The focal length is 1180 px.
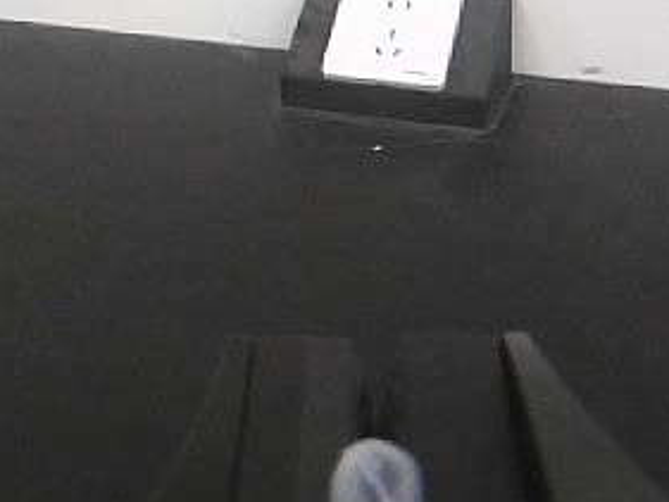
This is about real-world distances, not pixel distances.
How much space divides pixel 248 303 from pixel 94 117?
248 mm

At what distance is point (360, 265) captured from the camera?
25.25 inches

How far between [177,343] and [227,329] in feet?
0.084

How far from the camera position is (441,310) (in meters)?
0.608

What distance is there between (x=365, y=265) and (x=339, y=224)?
0.045 meters

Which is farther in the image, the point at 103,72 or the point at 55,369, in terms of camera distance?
the point at 103,72

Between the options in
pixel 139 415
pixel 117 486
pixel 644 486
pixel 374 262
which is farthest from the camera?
pixel 374 262

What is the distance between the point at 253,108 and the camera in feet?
2.630

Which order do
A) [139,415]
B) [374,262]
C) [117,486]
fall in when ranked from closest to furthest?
[117,486] → [139,415] → [374,262]

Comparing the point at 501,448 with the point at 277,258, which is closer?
the point at 501,448

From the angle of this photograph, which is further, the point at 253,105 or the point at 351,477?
the point at 253,105

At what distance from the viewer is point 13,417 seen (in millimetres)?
550

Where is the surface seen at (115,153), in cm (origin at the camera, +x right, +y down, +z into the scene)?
(-14.0, -6.3, 75.4)

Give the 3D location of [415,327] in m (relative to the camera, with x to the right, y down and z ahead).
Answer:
(0.041, 0.038, 0.596)

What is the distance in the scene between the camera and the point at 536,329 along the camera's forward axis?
0.591 metres

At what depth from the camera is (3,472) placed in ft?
1.715

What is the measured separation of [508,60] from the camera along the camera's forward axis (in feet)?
2.659

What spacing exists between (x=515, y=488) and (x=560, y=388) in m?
0.014

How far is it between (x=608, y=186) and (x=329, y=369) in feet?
2.021

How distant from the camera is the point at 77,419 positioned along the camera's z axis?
548 millimetres

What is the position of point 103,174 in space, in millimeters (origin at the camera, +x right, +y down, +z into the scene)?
(-143, -47, 731)

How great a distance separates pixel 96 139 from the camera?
2.536 ft

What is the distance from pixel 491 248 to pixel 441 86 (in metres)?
0.157
